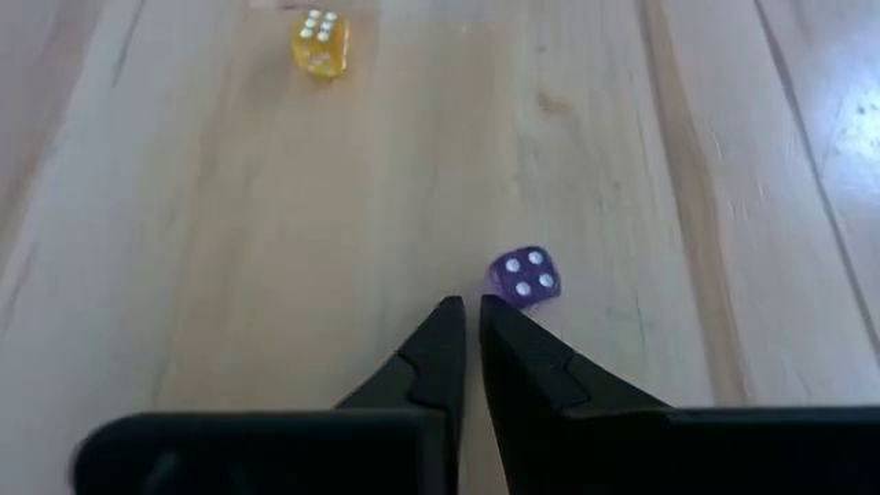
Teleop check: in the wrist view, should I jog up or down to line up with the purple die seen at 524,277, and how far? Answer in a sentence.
In the wrist camera image, the vertical offset of the purple die seen at 524,277 from the gripper's pointing line is 0.4 inches up.
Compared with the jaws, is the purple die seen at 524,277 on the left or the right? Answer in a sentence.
In the photo, the purple die seen at 524,277 is found to the right of the gripper.
